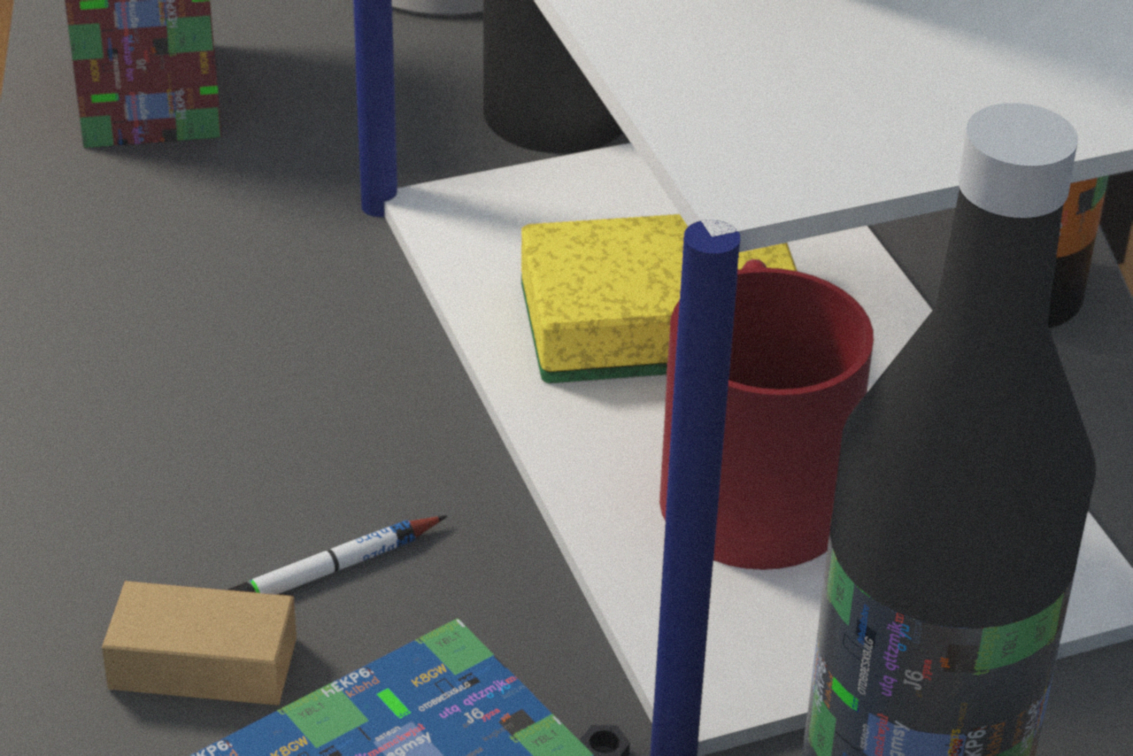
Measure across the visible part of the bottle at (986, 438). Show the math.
Physical size ≈ 7.3 cm
Opposite edges: (846, 421), (1092, 452)
Apparent size = √((1092 − 846)² + (452 − 421)²) = 248 px
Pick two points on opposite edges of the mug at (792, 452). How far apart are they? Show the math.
Physical size ≈ 11.4 cm
Opposite edges: (783, 567), (808, 273)
Apparent size = √((808 − 783)² + (567 − 273)²) = 295 px
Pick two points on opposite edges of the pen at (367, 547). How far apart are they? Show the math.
Physical size ≈ 8.6 cm
Opposite edges: (251, 592), (447, 516)
Apparent size = √((447 − 251)² + (592 − 516)²) = 210 px
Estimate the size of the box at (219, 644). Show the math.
Physical size ≈ 6.8 cm
Opposite edges: (107, 634), (292, 651)
Apparent size = √((292 − 107)² + (651 − 634)²) = 186 px
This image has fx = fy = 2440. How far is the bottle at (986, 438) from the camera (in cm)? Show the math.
Distance from the camera = focal length × physical size / apparent size = 2440 × 7.3 / 248 = 71.8 cm
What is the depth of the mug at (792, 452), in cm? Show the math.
Distance from the camera = focal length × physical size / apparent size = 2440 × 11.4 / 295 = 94.3 cm
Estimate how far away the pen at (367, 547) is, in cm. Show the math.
Distance from the camera = focal length × physical size / apparent size = 2440 × 8.6 / 210 = 99.9 cm
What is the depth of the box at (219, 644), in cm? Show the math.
Distance from the camera = focal length × physical size / apparent size = 2440 × 6.8 / 186 = 89.2 cm
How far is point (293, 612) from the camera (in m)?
0.911
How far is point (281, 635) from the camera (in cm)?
89.3
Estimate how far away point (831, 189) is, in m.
0.749
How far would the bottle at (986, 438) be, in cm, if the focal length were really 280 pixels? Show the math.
Distance from the camera = focal length × physical size / apparent size = 280 × 7.3 / 248 = 8.2 cm
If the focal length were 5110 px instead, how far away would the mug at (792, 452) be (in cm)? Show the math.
Distance from the camera = focal length × physical size / apparent size = 5110 × 11.4 / 295 = 197.5 cm
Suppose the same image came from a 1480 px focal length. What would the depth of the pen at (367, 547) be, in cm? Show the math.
Distance from the camera = focal length × physical size / apparent size = 1480 × 8.6 / 210 = 60.6 cm
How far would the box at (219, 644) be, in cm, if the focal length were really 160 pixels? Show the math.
Distance from the camera = focal length × physical size / apparent size = 160 × 6.8 / 186 = 5.8 cm
